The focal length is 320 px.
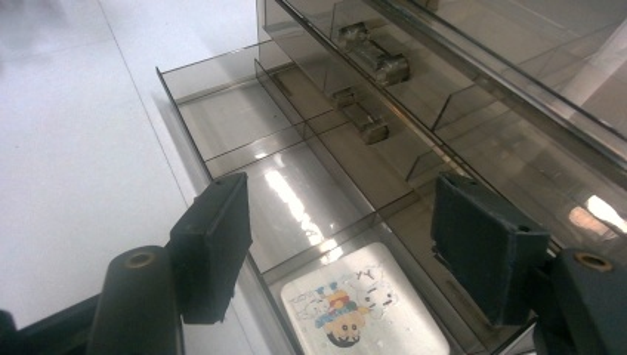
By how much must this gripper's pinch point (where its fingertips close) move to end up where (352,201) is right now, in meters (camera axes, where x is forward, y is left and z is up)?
(0.073, -0.014, -0.008)

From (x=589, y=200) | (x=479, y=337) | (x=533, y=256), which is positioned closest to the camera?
(x=533, y=256)

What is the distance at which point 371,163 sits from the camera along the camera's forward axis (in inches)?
6.64

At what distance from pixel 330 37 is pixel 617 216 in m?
0.127

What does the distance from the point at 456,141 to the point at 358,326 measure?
92 millimetres

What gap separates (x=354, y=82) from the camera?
15.2 cm

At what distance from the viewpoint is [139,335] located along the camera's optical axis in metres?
0.048

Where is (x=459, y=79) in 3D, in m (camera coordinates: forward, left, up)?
(0.104, -0.047, 0.032)

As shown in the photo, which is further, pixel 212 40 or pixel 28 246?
pixel 212 40

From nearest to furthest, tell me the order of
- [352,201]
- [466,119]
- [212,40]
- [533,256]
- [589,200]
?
1. [533,256]
2. [589,200]
3. [466,119]
4. [352,201]
5. [212,40]

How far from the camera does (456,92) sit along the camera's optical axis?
0.352 ft

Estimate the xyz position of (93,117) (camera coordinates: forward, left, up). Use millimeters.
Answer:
(214, 147, 40)

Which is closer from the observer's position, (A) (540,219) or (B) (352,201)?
(A) (540,219)

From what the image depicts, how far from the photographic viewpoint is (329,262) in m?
0.164

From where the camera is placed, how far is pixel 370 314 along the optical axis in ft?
0.493

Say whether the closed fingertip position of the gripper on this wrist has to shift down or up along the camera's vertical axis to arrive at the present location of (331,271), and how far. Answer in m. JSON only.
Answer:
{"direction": "down", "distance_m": 0.041}

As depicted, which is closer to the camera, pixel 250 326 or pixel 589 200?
pixel 589 200

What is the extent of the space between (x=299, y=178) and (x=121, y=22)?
230mm

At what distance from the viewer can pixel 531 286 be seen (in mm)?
65

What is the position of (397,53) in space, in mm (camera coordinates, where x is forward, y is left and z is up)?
(120, -31, 46)

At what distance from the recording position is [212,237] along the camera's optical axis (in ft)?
0.215

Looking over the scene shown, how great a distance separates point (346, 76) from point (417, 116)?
45 mm

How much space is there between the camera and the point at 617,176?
78 mm

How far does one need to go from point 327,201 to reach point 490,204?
0.116 m

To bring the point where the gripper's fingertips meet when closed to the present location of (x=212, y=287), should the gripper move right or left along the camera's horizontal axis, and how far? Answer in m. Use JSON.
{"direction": "left", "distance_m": 0.030}

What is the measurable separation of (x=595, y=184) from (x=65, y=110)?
0.280 meters

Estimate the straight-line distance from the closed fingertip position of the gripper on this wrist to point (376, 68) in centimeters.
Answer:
5.2
